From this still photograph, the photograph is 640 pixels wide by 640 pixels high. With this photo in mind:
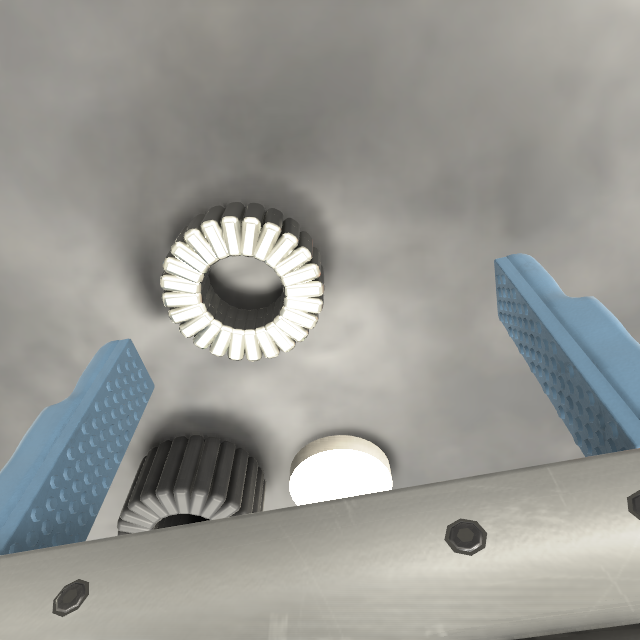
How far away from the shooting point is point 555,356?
0.354ft

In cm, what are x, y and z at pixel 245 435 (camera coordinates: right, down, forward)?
(-3.1, 4.8, 21.0)

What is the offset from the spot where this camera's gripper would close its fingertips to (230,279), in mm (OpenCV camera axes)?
(-28, -16, 19)

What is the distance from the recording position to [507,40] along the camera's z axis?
13.7cm

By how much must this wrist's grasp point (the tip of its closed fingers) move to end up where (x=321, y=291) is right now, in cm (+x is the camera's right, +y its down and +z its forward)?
(0.3, -1.1, 0.4)

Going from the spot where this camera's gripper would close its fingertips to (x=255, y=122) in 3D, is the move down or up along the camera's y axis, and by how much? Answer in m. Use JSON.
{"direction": "up", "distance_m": 0.060}

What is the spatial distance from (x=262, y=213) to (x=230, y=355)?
0.049 m

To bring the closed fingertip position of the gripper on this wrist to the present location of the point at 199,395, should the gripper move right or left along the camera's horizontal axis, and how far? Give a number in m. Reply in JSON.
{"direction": "left", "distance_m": 0.045}

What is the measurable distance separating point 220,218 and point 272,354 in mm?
48

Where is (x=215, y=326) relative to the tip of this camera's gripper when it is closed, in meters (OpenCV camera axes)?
(-0.032, 0.000, 0.009)

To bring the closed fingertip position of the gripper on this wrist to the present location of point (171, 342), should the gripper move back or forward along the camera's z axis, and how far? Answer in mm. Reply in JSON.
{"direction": "forward", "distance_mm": 31}

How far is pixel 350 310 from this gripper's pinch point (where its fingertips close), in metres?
0.029

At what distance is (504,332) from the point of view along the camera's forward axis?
0.607 feet

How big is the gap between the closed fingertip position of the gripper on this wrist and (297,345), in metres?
0.034

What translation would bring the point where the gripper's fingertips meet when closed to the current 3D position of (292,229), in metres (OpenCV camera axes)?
(-0.006, -0.030, -0.002)

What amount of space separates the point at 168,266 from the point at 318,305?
0.048 metres

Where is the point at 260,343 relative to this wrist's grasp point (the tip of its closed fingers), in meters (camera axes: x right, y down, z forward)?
(-0.017, 0.006, 0.013)

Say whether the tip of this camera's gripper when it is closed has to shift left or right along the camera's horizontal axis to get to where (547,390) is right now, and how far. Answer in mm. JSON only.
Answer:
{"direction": "right", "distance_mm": 55}

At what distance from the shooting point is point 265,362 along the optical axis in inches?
7.52

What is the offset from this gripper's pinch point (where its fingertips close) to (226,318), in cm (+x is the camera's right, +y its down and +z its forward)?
(-2.9, -0.3, 1.4)
